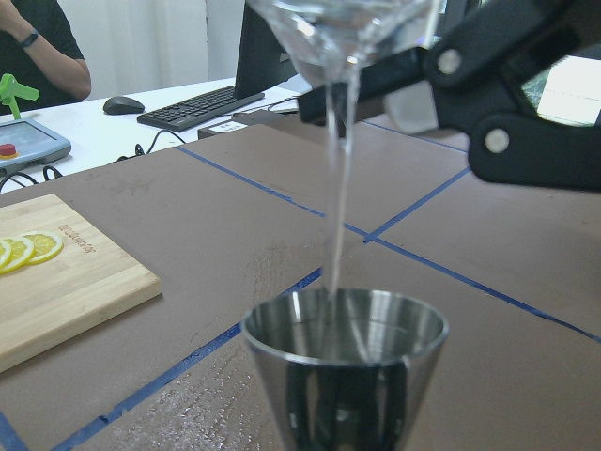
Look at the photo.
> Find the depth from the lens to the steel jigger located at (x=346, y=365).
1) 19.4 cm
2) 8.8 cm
2
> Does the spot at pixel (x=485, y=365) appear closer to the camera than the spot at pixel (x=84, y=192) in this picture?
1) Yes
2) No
1
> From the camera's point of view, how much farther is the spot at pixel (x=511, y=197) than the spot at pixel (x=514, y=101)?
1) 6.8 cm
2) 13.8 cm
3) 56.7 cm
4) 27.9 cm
3
